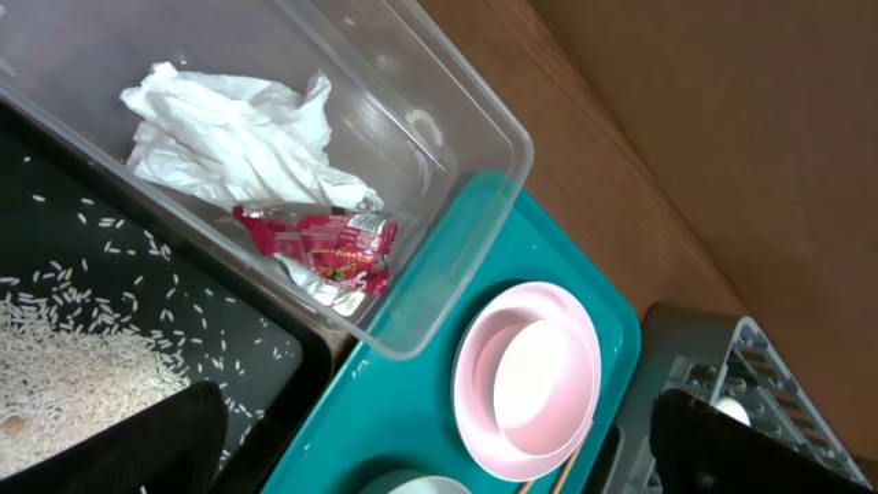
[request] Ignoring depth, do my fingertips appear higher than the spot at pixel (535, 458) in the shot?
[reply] yes
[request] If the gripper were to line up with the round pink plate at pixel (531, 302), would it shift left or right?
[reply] right
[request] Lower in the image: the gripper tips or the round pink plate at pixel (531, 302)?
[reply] the gripper tips
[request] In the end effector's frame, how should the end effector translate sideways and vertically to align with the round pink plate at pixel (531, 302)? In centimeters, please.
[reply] right by 8.8 centimeters, down by 16.6 centimeters
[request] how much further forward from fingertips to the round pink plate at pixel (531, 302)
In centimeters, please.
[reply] 29.7 centimeters
